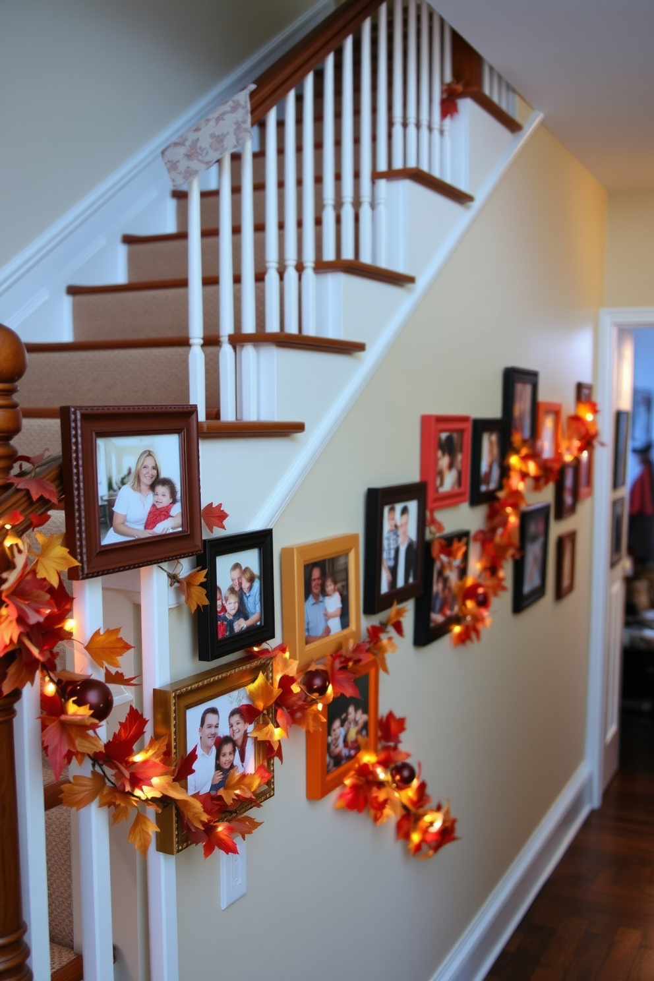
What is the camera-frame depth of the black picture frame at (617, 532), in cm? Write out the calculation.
Opposite edges: (618, 497), (617, 564)
Physical size across the view ~ 35.4 cm
Size in the image = sqrt((618 - 617)**2 + (564 - 497)**2) = 67 px
Focal length ~ 920 px
Depth = focal length * physical size / size in the image = 920 * 35.4 / 67 = 486.1 cm
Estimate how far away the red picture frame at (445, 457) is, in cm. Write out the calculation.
Opposite edges: (446, 414), (444, 508)
Physical size across the view ~ 27.6 cm
Size in the image = sqrt((446 - 444)**2 + (508 - 414)**2) = 94 px
Depth = focal length * physical size / size in the image = 920 * 27.6 / 94 = 270.1 cm
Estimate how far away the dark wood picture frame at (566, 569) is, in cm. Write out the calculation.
Opposite edges: (566, 532), (563, 598)
Physical size across the view ~ 28.7 cm
Size in the image = sqrt((566 - 563)**2 + (598 - 532)**2) = 66 px
Depth = focal length * physical size / size in the image = 920 * 28.7 / 66 = 400.1 cm
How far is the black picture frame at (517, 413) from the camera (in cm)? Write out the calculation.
Opposite edges: (510, 366), (507, 449)
Physical size across the view ~ 29.8 cm
Size in the image = sqrt((510 - 507)**2 + (449 - 366)**2) = 83 px
Depth = focal length * physical size / size in the image = 920 * 29.8 / 83 = 330.3 cm
